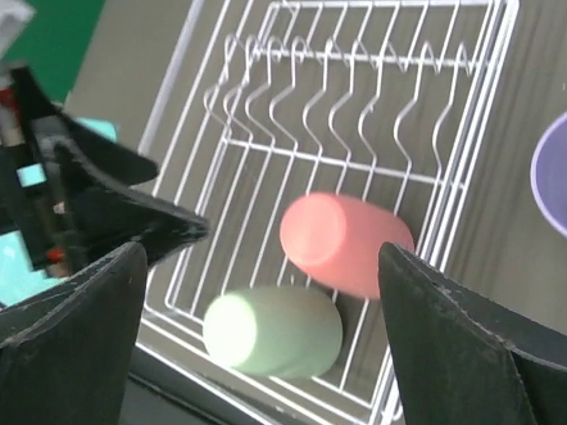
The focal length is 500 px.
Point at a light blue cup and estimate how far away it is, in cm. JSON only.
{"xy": [8, 276], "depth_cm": 77.0}
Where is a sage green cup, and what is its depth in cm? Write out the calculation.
Position in the image: (281, 333)
Endpoints: (272, 286), (272, 376)
Apparent size = 376 − 286 = 90 px
Physical size ≈ 6.6 cm
Depth = focal length × physical size / apparent size = 500 × 6.6 / 90 = 36.7 cm
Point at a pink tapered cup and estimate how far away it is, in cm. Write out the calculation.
Position in the image: (332, 234)
Endpoints: (327, 286), (361, 200)
Apparent size = √((361 − 327)² + (286 − 200)²) = 92 px
Physical size ≈ 6.6 cm
Depth = focal length × physical size / apparent size = 500 × 6.6 / 92 = 35.9 cm
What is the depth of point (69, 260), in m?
0.253
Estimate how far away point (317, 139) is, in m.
0.517
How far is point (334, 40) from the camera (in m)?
0.536
